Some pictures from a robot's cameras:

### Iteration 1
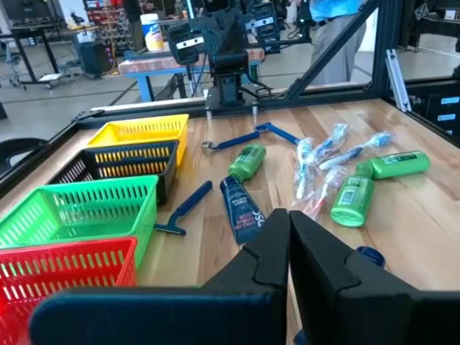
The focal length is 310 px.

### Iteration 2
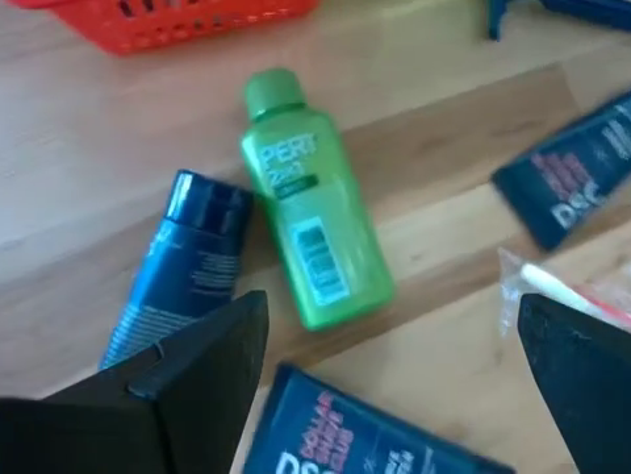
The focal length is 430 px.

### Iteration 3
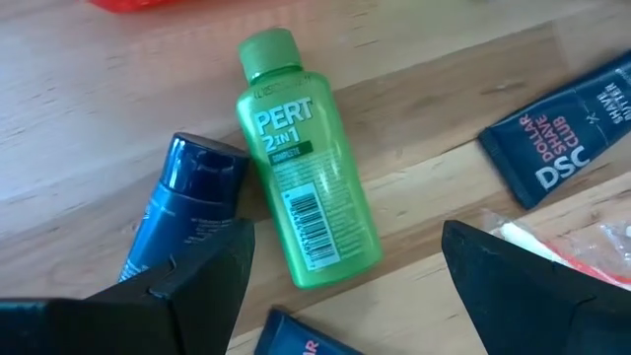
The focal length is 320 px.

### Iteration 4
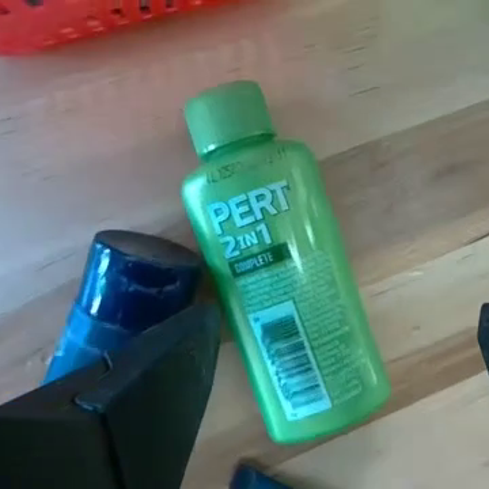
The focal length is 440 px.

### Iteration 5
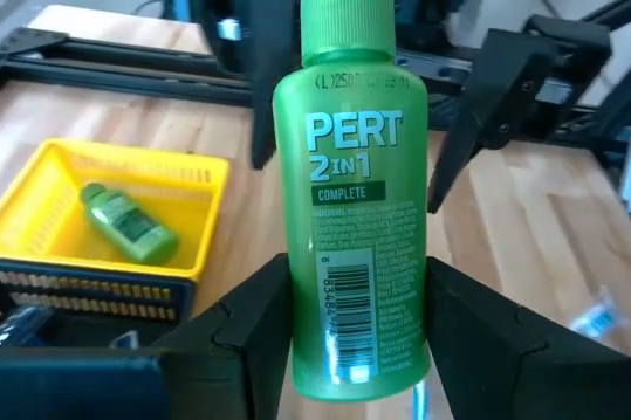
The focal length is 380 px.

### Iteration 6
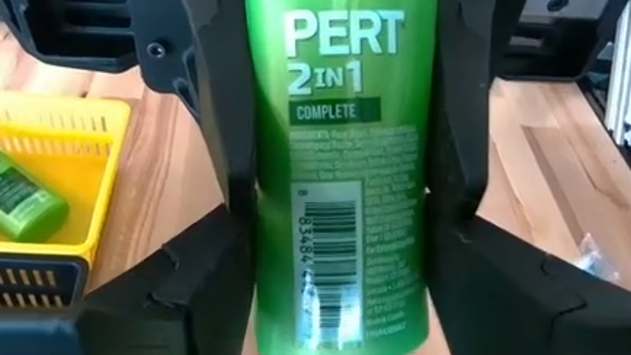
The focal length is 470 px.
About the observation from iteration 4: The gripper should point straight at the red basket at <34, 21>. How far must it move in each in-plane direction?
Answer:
The gripper is lined up with the red basket at <34, 21> once it moves 7.5 cm to the left and 7.1 cm up.
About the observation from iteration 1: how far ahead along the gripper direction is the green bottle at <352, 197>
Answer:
Along the gripper's pointing direction, the green bottle at <352, 197> lies ahead of the fingertips by 23.3 cm.
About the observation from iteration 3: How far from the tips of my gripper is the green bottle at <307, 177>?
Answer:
Distance from the fingertips to the green bottle at <307, 177>: 2.5 cm.
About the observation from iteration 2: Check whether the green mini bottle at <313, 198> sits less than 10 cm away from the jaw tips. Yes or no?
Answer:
yes
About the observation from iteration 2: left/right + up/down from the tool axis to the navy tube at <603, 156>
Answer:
To point right at the navy tube at <603, 156>, I need to shift 10.2 cm to the right and 2.6 cm up.
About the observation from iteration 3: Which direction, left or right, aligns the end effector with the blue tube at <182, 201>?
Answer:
Measured against the claw, the blue tube at <182, 201> lies left.
